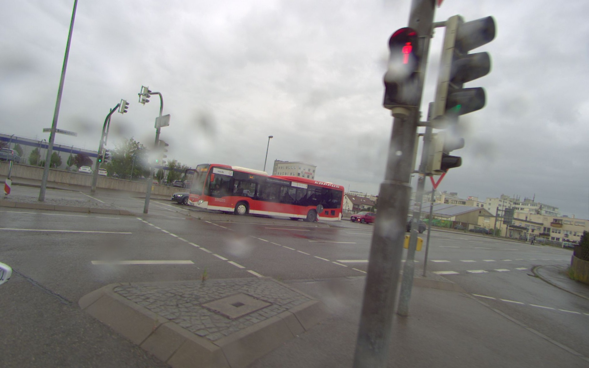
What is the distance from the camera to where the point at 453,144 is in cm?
431

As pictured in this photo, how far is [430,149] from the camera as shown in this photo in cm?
467

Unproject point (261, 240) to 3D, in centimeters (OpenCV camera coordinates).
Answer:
(-118, 161, 1046)

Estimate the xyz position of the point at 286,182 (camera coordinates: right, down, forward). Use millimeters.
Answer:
(-664, -643, 21412)

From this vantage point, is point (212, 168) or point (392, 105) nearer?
point (392, 105)

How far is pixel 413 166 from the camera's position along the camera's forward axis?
8.44ft

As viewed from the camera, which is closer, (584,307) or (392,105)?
(392,105)

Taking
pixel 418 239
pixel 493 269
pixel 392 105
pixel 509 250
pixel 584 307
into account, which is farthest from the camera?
pixel 509 250

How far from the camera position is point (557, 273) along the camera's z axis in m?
15.7

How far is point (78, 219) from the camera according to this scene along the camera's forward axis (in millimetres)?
9227

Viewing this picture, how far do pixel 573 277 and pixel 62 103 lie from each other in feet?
75.7

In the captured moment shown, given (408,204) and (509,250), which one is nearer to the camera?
(408,204)

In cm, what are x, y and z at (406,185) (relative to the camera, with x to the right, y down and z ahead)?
(92, -5, 252)

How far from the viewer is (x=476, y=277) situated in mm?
10084

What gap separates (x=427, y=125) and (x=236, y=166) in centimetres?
1763

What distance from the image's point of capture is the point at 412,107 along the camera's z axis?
2367 mm

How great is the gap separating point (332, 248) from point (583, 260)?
451 inches

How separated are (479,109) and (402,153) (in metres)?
0.67

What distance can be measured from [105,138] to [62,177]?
5.14m

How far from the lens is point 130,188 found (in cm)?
2703

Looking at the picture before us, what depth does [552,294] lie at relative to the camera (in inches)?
368

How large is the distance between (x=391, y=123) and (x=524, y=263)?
2144 cm

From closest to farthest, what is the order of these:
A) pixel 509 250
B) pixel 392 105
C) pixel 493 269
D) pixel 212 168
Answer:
pixel 392 105 → pixel 493 269 → pixel 212 168 → pixel 509 250
